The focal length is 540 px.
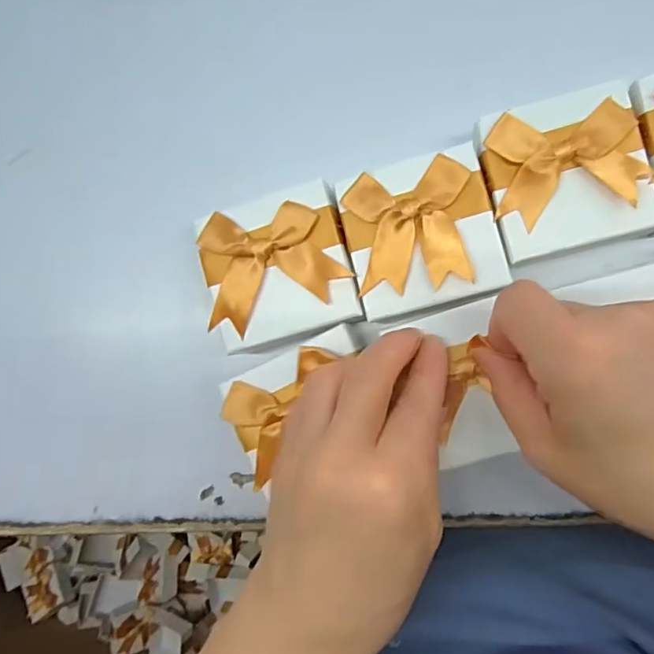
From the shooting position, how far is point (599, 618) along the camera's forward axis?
26.0 centimetres

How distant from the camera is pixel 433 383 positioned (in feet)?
0.742

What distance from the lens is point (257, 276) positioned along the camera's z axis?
0.260m

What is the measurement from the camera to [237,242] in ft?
0.851

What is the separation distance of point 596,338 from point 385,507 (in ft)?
0.301

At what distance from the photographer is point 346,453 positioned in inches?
7.87

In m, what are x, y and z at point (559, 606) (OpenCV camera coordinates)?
(0.115, 0.137, 0.265)

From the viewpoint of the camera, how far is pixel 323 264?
254 mm

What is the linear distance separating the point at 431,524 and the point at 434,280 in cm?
10.3

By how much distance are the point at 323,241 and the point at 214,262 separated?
5.5 centimetres

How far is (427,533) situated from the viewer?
20.6cm

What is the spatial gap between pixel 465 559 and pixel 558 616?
0.050 metres

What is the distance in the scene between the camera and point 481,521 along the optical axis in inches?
10.51

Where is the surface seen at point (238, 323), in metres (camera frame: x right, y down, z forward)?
(-0.042, -0.003, 0.264)

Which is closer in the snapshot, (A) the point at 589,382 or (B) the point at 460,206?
(A) the point at 589,382

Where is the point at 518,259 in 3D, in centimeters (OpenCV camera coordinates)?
(8.8, -3.2, 23.8)

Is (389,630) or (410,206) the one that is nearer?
(389,630)

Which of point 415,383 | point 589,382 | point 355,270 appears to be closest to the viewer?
point 589,382

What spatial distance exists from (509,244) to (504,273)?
1.4 cm

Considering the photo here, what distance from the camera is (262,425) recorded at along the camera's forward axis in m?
0.260

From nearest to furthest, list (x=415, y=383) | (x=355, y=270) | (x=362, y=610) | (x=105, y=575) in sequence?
(x=362, y=610), (x=415, y=383), (x=355, y=270), (x=105, y=575)

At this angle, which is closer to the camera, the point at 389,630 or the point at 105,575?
the point at 389,630

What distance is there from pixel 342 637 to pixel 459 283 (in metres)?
0.146
